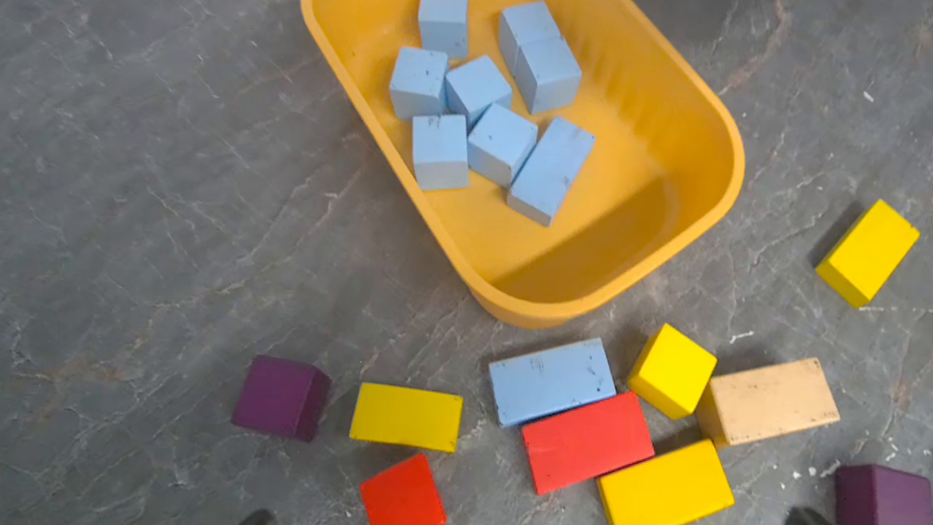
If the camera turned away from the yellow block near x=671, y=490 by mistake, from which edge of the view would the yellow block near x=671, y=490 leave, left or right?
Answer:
right
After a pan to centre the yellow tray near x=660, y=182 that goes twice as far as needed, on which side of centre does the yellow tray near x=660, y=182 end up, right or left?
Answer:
left
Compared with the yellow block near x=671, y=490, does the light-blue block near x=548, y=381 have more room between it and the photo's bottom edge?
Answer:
yes
